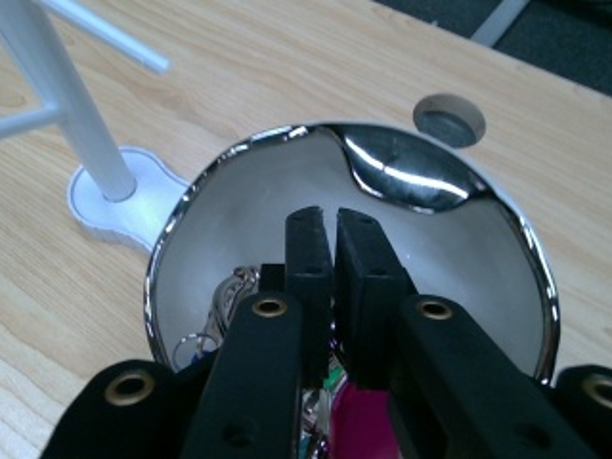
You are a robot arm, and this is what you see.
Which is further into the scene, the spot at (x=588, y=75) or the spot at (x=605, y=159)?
The spot at (x=588, y=75)
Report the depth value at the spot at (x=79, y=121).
~18.2 cm
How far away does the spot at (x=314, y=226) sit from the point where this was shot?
~10.1 cm
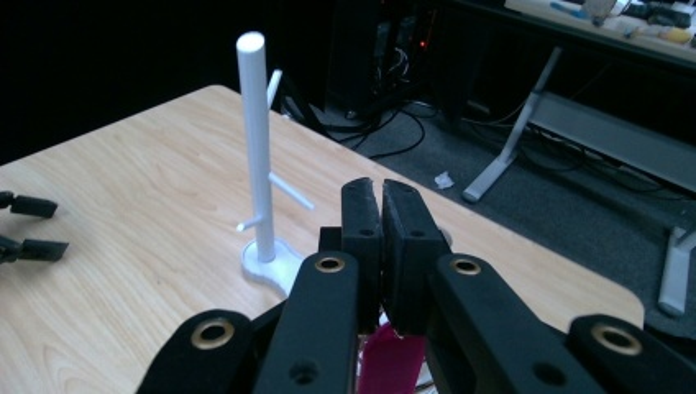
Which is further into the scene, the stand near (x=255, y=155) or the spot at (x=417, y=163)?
The spot at (x=417, y=163)
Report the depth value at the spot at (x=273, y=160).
~57.2 cm
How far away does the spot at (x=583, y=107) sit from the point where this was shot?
~136.6 cm
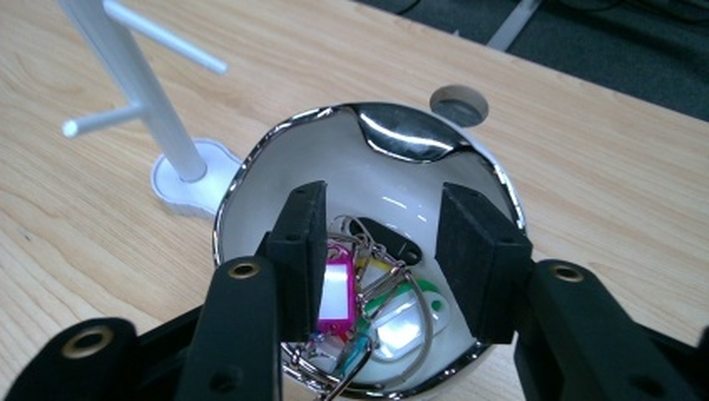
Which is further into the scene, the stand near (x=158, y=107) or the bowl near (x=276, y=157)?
The stand
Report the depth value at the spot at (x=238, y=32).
~36.0 cm
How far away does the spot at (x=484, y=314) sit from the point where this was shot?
~8.0 cm
